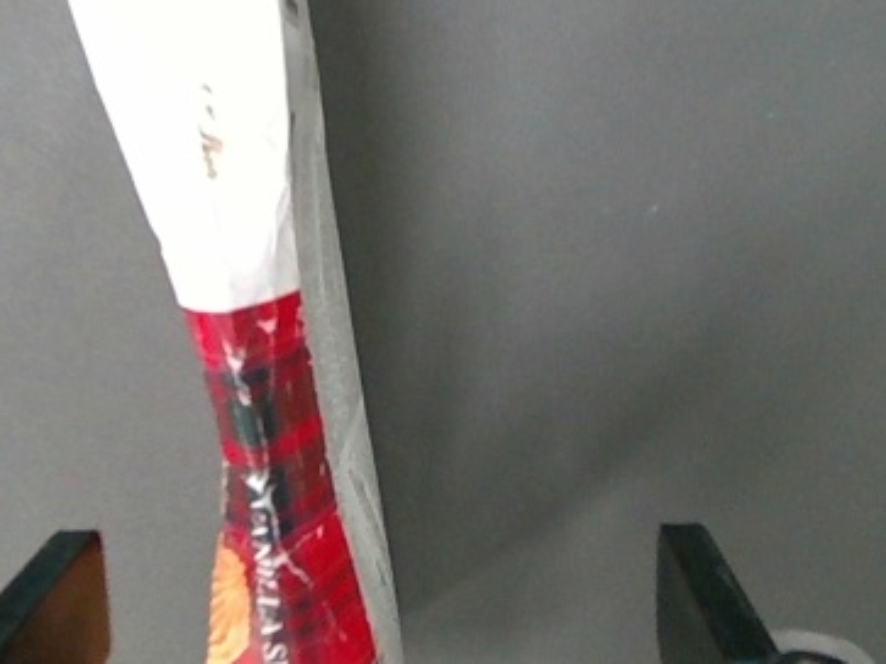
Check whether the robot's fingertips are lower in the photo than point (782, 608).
No.
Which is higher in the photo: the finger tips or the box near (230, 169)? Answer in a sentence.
The box near (230, 169) is higher in the photo.
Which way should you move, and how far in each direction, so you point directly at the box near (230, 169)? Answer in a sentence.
To point right at the box near (230, 169), I need to shift 0.022 m to the left and 0.063 m up.
